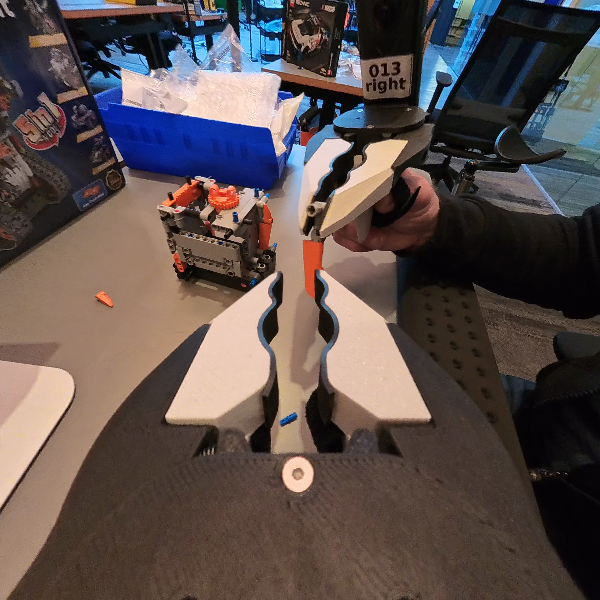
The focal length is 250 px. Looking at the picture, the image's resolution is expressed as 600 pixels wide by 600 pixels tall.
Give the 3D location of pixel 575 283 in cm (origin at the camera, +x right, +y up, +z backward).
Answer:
(31.9, 1.9, -29.2)

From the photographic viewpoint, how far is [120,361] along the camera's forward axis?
0.780ft

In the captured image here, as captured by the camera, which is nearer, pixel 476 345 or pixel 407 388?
pixel 407 388

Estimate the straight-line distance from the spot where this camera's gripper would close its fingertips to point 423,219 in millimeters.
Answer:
173

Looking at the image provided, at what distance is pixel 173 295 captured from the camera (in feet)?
0.958

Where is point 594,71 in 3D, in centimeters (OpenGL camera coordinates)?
(316.9, 245.9, -270.8)

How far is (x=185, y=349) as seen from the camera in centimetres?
8.3

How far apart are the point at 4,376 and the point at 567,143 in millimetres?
5039

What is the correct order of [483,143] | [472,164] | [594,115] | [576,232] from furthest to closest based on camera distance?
1. [594,115]
2. [483,143]
3. [472,164]
4. [576,232]

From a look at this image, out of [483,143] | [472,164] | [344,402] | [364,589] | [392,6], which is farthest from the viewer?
[483,143]

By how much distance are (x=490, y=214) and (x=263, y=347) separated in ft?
1.068

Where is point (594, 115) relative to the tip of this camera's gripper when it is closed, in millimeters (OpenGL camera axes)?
(3412, 2121, -2768)

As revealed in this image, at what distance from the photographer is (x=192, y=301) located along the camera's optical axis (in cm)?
28.9

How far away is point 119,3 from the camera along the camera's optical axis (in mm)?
1726

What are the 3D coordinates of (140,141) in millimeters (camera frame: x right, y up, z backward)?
(-261, 261, -413)

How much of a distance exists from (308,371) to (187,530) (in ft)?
0.694

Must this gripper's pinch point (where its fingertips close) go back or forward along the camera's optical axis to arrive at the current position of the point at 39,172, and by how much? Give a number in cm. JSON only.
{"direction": "forward", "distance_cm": 14.6}

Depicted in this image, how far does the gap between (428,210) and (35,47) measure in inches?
17.32

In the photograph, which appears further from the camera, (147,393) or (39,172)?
(39,172)

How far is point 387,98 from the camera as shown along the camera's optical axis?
0.704 feet

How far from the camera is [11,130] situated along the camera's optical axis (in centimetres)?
26.3

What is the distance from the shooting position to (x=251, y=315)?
0.098 metres

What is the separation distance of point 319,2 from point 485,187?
189.0 centimetres

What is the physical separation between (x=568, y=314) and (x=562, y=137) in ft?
14.753

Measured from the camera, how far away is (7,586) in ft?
0.485

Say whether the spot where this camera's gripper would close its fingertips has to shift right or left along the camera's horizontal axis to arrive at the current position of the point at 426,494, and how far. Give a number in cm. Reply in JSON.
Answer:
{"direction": "right", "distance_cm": 2.3}
